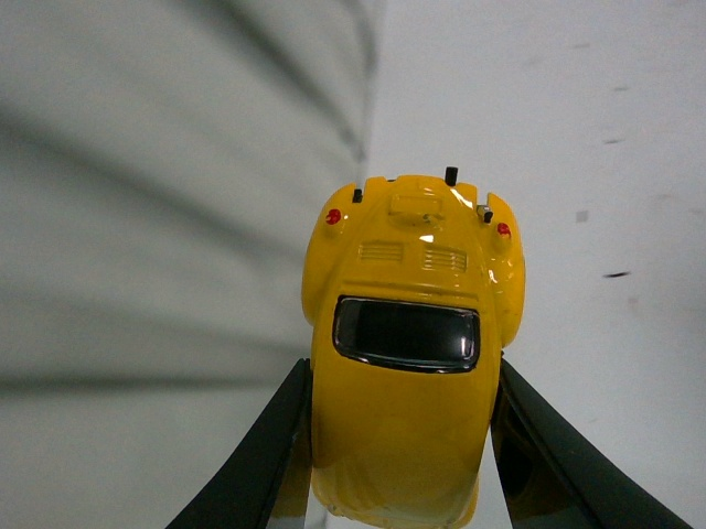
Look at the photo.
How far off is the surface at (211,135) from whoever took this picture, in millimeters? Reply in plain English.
The camera sees the surface at (211,135) at a depth of 282 millimeters.
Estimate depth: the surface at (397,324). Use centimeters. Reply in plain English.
The range from the camera to the surface at (397,324) is 8.2 centimeters.
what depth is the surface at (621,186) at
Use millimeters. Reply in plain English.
The surface at (621,186) lies at roughly 328 millimeters from the camera.
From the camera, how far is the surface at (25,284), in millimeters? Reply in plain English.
Along the camera's viewing axis, the surface at (25,284) is 189 millimeters out.
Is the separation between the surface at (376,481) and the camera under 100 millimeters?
Yes.
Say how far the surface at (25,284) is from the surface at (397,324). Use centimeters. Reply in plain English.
A string stretched from the surface at (25,284) to the surface at (397,324) would measure 18.4 centimeters.
